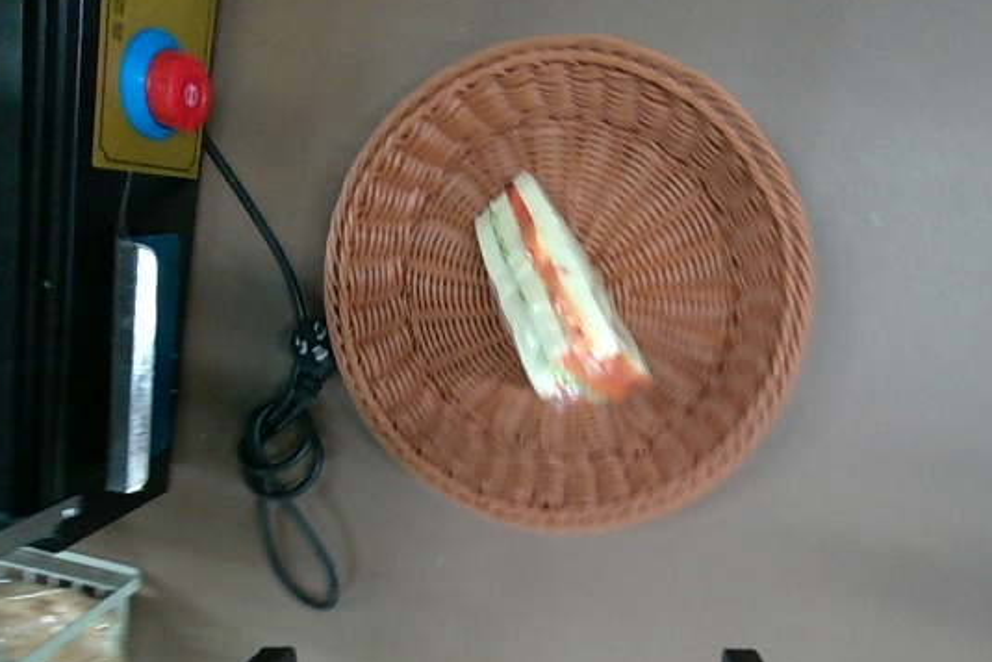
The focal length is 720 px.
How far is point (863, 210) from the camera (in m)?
0.453
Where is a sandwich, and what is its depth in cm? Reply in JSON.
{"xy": [560, 295], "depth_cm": 38.2}
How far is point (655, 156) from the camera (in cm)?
44.2
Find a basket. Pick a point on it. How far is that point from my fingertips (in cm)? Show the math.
Where the fingertips would meet: at (515, 659), depth ≈ 16.3 cm
Basket: at (712, 440), depth ≈ 45.8 cm
Ahead = object depth − fingertip depth = 45.8 − 16.3 = 29.5 cm
Right of the fingertips ≈ 10.4 cm
Down from the fingertips ≈ -4.5 cm
Total distance = √(ahead² + right² + down²) = √(29.5² + 10.4² + (-4.5)²) = 31.6 cm
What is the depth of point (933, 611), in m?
0.521
